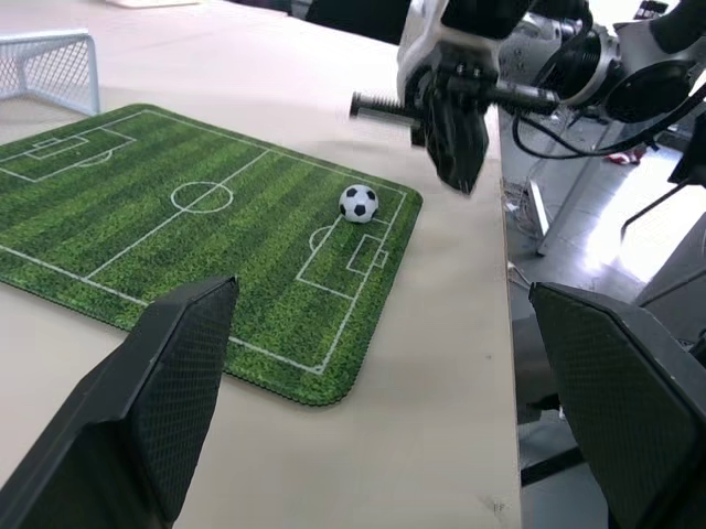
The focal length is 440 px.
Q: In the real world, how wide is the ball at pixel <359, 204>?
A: Approximately 2.2 cm.
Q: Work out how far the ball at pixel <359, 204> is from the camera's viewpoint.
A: I'd estimate 24.7 cm.
